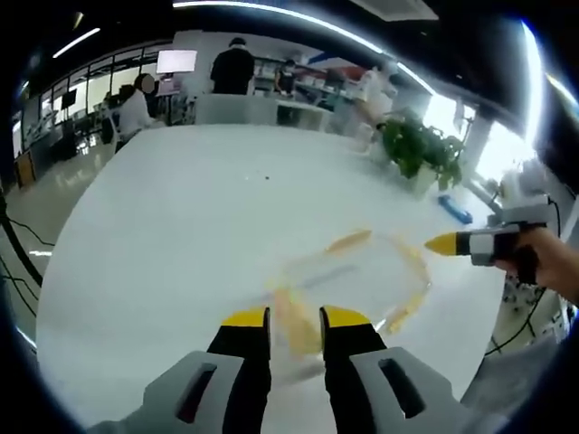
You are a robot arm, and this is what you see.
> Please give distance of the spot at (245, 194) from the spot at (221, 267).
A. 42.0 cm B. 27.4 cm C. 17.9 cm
C. 17.9 cm
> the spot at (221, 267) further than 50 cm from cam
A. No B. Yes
A. No
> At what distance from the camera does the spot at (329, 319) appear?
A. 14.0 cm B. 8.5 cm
B. 8.5 cm
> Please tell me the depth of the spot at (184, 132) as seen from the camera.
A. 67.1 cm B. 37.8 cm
A. 67.1 cm
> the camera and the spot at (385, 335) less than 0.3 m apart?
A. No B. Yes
B. Yes
